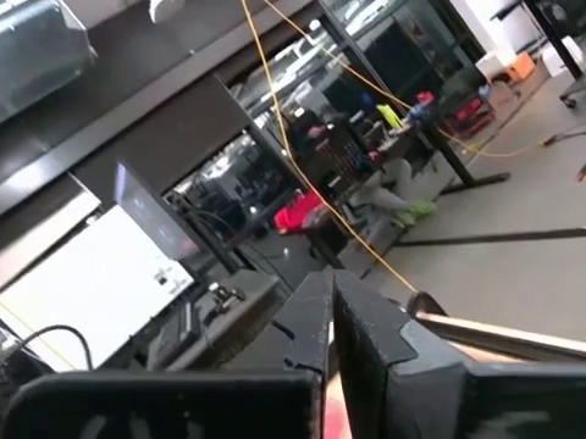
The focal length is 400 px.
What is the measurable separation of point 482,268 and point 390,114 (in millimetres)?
1553

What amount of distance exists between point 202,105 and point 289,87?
947 mm

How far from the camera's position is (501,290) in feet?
6.964

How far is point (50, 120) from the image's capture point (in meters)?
3.231

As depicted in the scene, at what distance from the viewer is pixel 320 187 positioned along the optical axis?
265.6 centimetres

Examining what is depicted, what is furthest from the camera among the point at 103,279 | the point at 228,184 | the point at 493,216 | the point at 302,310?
the point at 228,184

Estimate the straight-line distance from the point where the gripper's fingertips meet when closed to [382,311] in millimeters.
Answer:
32

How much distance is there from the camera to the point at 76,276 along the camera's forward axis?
3.146 metres

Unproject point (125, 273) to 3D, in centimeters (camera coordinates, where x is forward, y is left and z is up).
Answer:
(325.4, 138.9, -44.9)

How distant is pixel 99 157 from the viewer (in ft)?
11.020

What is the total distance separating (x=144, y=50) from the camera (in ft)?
11.546

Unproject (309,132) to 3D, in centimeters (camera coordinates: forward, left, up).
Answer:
(270.4, -11.2, 59.5)

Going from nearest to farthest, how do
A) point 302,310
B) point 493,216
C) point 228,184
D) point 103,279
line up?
1. point 302,310
2. point 493,216
3. point 103,279
4. point 228,184

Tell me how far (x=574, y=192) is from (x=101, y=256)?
134.69 inches

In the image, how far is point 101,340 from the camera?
3142mm

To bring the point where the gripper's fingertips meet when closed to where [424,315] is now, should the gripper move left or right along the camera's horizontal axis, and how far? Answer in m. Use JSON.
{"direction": "right", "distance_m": 0.225}

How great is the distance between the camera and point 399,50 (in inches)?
177.53

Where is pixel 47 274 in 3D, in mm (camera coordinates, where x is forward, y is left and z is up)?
(3086, 1943, -438)

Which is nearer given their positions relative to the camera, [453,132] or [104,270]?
[104,270]

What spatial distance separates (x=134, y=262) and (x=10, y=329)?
3.326ft

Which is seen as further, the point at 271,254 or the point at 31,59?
the point at 271,254

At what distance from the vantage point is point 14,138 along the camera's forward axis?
3.135 meters

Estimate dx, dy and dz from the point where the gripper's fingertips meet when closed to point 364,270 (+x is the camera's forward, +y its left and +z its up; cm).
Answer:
(350.5, -64.0, -44.2)

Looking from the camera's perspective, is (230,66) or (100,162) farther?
(230,66)

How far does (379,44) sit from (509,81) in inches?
70.34

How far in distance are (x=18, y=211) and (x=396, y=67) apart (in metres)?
3.989

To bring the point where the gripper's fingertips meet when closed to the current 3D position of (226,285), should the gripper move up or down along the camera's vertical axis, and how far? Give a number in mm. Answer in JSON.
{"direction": "down", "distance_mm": 211}
